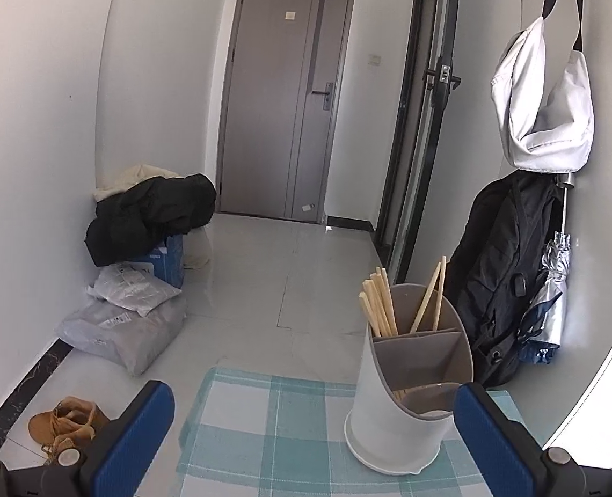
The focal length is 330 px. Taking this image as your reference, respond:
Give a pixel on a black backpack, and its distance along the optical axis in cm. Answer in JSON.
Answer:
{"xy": [501, 283], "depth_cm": 48.4}

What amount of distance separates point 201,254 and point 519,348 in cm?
150.4

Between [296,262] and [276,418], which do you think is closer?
[276,418]

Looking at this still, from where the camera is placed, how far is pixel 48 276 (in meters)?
0.823

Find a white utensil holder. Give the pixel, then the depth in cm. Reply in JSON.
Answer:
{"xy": [394, 411], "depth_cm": 25.3}

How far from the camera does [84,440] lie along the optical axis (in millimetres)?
547

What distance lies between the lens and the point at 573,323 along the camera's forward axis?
422 millimetres

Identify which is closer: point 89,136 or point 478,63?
point 478,63

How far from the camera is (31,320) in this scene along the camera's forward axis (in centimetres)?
73.6

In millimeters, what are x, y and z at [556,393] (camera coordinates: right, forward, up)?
(444, 416, -236)

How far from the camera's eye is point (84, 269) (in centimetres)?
102.3

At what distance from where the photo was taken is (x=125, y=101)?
1157 millimetres

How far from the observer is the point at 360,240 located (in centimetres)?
237.5

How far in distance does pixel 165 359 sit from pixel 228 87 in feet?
6.774

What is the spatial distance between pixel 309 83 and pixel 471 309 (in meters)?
2.190

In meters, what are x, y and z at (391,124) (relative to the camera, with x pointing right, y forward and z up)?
(0.623, 2.305, 0.944)

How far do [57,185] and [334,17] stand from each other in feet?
7.143

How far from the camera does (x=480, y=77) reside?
2.789ft

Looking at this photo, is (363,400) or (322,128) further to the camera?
(322,128)
